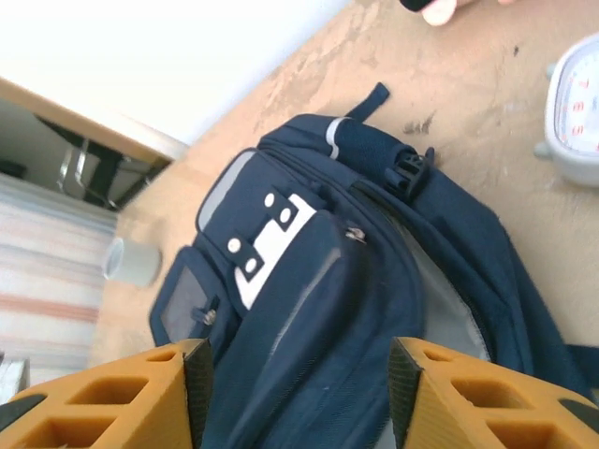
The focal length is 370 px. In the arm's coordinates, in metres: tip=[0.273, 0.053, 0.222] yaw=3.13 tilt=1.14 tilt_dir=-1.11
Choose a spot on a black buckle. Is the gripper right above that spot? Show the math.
Black buckle: at (406, 178)
Going straight down, the gripper lands at: (539, 392)
Error right in the picture ≈ -0.032 m
Error up in the picture ≈ 0.144 m
Picture right, in the arm's axes = (cos(yaw), sin(yaw)) = (cos(3.13), sin(3.13)) = (-1.000, 0.012)
Picture up, in the arm's axes = (-sin(yaw), cos(yaw)) = (-0.012, -1.000)
Move = error right · picture right + error up · picture up = -0.032 · (-1.000, 0.012) + 0.144 · (-0.012, -1.000) = (0.030, -0.144) m
Target = tip + move = (0.273, 0.053) + (0.030, -0.144) = (0.303, -0.091) m
Length of the move = √(0.030² + (-0.144)²) = 0.147 m
Lined up (within 0.02 m)? 0.147 ≥ 0.02, so no
